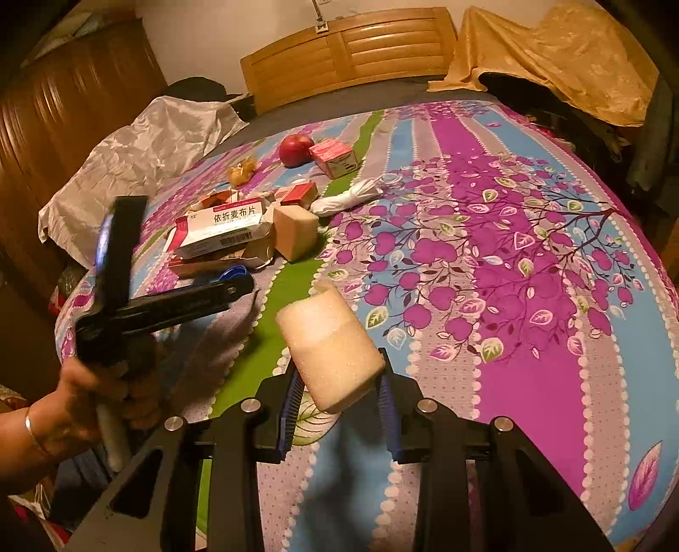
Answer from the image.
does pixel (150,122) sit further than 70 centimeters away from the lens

Yes.

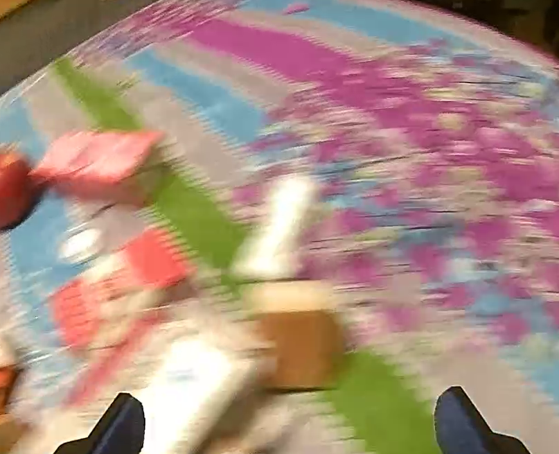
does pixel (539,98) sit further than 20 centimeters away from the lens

Yes.

